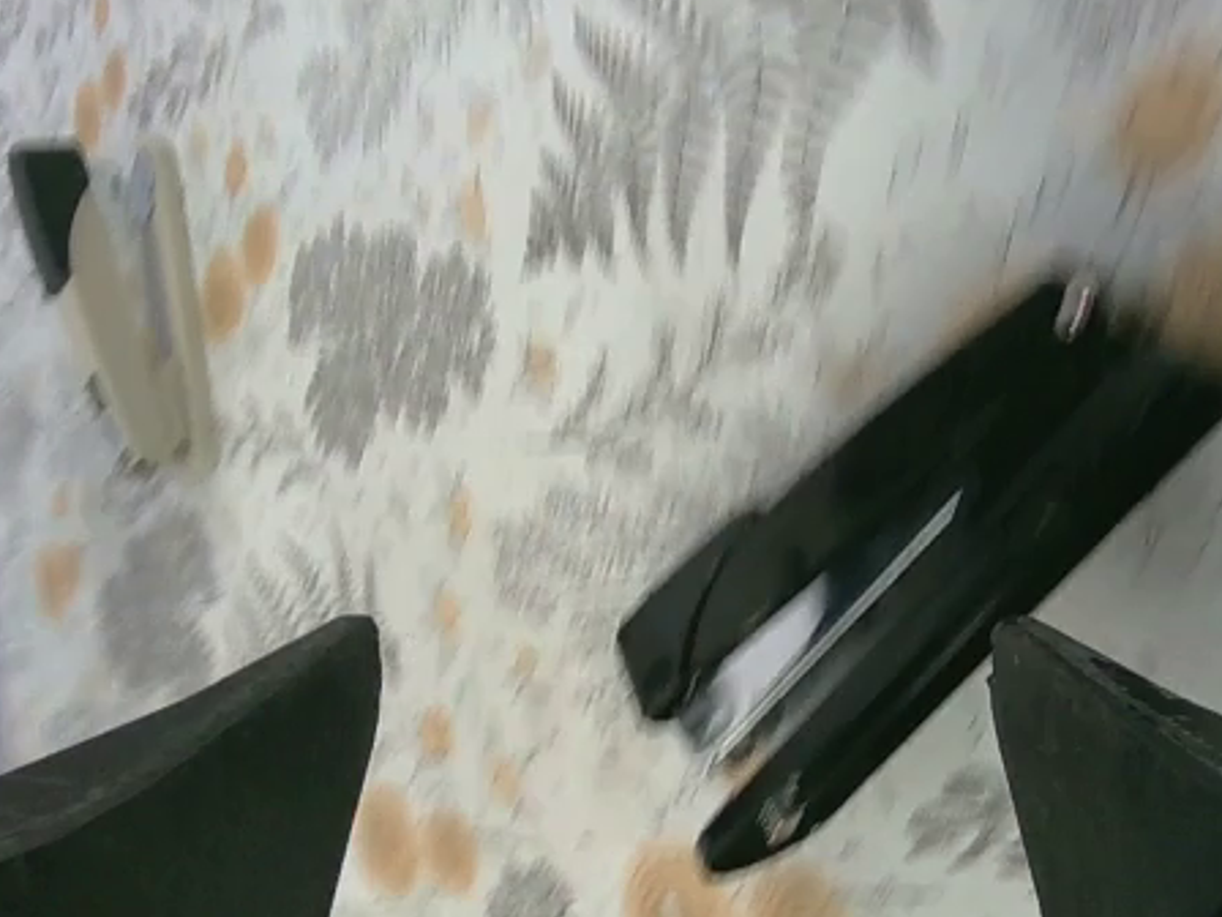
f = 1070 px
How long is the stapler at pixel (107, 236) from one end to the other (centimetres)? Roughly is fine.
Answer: 12 cm
